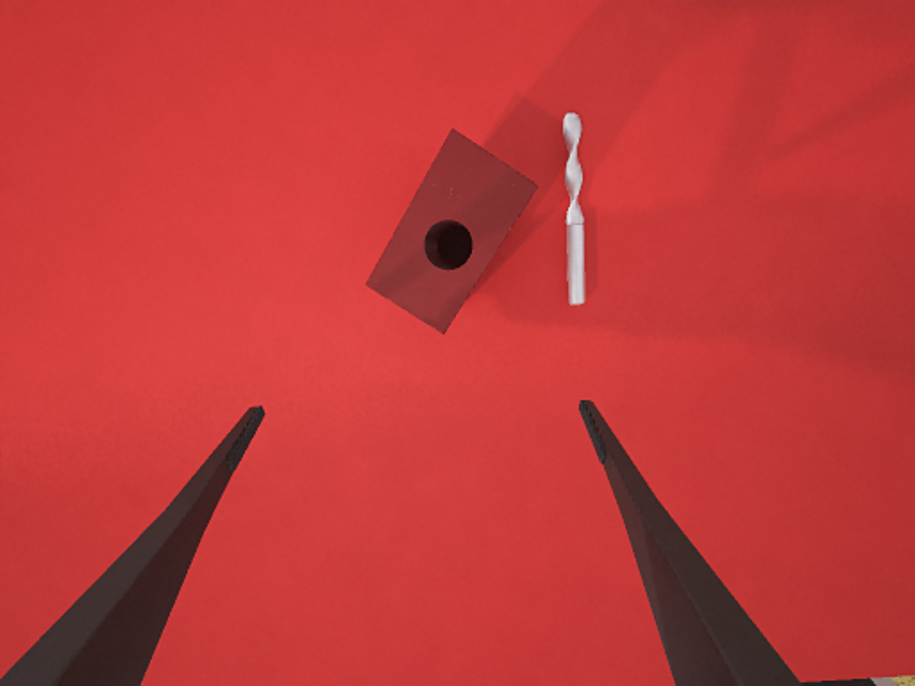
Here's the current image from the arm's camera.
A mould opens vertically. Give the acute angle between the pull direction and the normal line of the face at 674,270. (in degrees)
0
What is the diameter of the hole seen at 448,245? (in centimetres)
1.8
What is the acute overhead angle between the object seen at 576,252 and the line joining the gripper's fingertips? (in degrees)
85
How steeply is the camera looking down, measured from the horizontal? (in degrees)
76
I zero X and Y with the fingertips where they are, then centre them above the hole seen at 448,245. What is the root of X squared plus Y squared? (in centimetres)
5.5
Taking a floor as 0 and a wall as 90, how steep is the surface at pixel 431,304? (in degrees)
0
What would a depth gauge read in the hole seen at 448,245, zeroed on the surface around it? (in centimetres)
3.6
